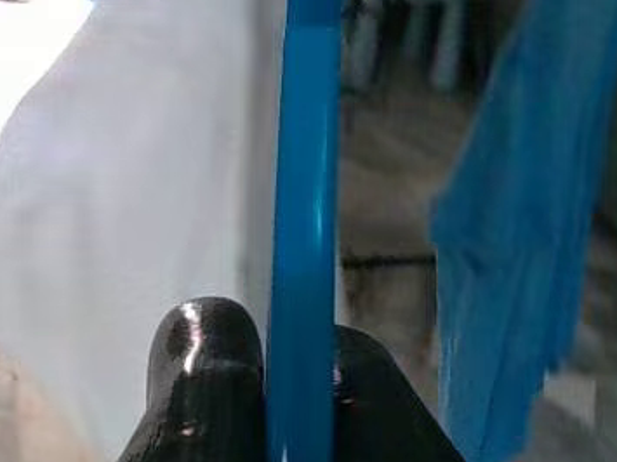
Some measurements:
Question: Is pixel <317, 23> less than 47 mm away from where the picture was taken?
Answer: No

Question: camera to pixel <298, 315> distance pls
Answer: 68 mm

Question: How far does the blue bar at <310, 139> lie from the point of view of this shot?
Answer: 76 mm

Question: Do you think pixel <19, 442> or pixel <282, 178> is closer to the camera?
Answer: Pixel <282, 178>

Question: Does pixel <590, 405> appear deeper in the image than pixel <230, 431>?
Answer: Yes

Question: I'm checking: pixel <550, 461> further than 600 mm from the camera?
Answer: Yes

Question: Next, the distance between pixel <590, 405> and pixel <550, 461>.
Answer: 143 mm

